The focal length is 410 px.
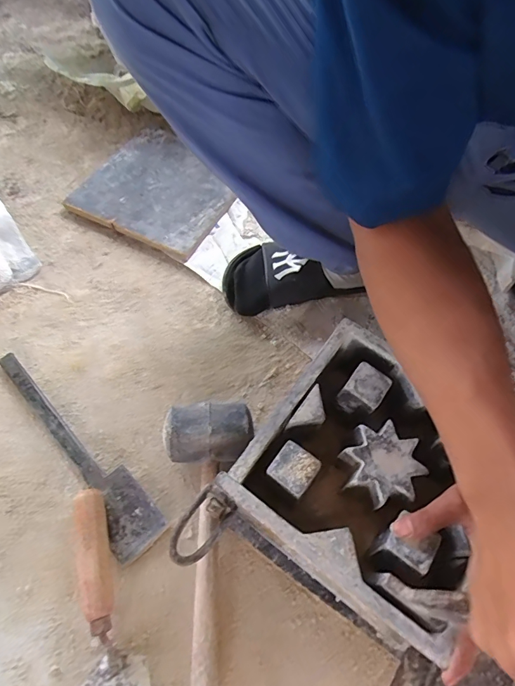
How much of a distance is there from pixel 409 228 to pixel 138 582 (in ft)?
1.490

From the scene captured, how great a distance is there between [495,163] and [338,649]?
1.721 feet

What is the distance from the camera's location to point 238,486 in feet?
1.248

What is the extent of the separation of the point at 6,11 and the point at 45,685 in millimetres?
1416

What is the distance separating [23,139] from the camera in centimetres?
78.6

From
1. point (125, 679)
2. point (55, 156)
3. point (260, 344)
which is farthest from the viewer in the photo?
point (55, 156)

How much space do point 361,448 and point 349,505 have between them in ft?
0.249

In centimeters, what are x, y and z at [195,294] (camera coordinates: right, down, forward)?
(-9.6, -7.6, 63.7)

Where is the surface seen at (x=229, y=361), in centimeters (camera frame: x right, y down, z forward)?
(-3.9, 2.5, 58.3)

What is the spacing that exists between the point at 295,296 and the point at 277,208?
0.156m

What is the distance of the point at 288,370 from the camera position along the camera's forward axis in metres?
0.583

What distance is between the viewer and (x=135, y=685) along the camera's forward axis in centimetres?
41.2

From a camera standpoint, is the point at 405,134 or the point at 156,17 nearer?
the point at 405,134

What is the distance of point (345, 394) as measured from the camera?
44.3 centimetres

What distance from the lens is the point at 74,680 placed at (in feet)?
1.391

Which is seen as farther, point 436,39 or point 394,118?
point 394,118

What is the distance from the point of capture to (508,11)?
192 millimetres

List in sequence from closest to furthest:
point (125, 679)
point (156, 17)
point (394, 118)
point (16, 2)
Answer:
point (394, 118)
point (156, 17)
point (125, 679)
point (16, 2)

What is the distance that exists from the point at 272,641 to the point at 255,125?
20.93 inches

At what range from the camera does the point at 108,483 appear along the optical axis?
497 millimetres

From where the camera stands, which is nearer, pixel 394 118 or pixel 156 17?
pixel 394 118

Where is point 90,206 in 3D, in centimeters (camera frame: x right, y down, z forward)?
(-28.2, -23.1, 69.3)

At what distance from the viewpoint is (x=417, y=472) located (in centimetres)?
39.4
